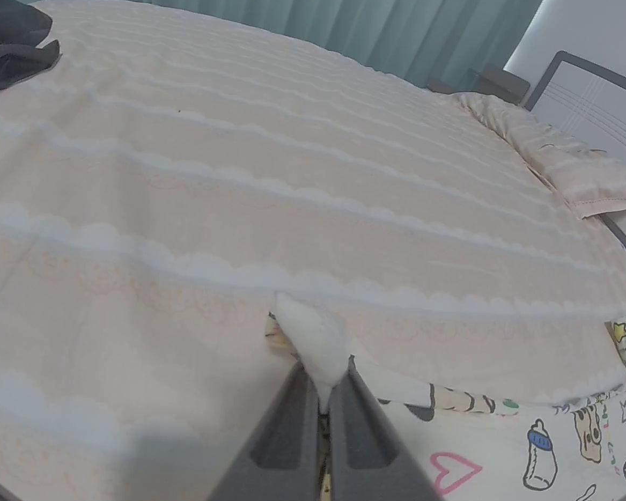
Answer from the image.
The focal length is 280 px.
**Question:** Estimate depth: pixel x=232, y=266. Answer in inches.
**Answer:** 5.3 in, roughly.

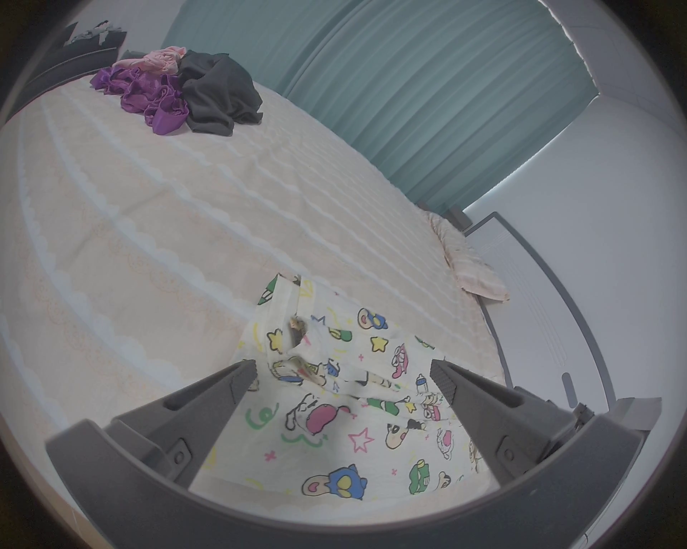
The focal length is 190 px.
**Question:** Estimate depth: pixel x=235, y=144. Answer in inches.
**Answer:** 10.6 in, roughly.

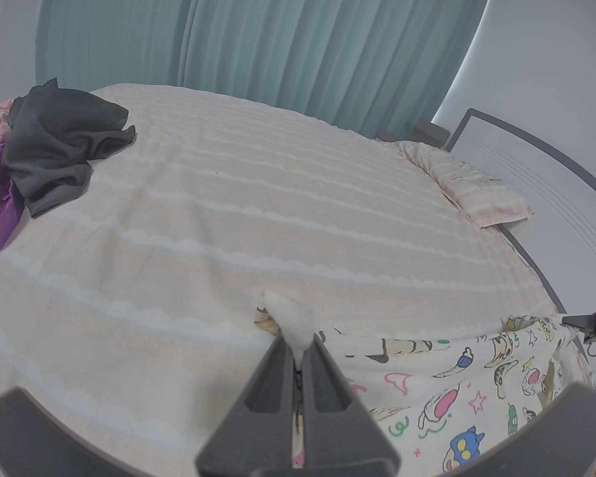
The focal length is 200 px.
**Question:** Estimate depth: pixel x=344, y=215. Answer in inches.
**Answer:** 12.4 in, roughly.

